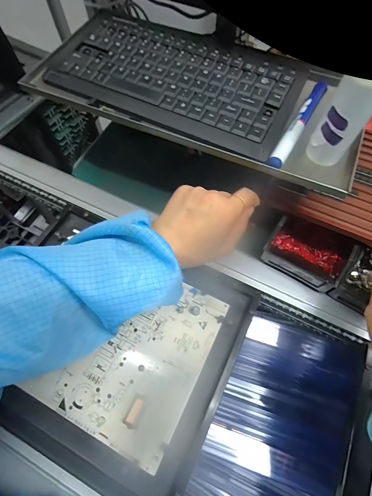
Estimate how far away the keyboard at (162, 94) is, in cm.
33.5
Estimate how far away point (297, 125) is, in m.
0.30
